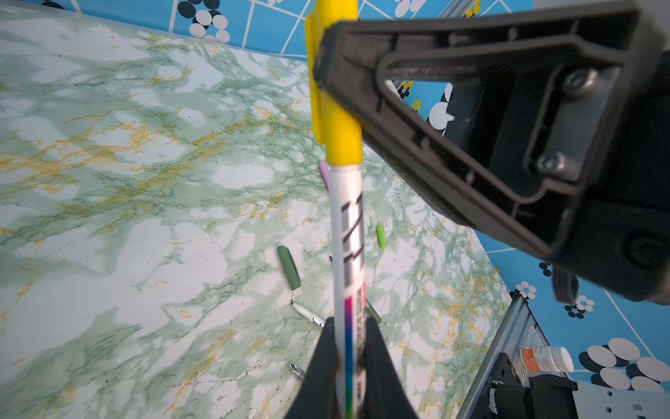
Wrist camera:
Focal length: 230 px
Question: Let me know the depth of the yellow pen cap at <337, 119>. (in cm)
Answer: I'd estimate 6.3 centimeters.

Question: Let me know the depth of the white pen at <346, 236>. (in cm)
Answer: I'd estimate 6.7 centimeters.

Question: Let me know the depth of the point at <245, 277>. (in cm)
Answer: I'd estimate 29.0 centimeters.

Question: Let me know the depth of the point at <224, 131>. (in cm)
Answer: I'd estimate 35.6 centimeters.

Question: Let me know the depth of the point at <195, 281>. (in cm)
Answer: I'd estimate 26.1 centimeters.

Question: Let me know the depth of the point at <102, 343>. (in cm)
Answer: I'd estimate 20.7 centimeters.

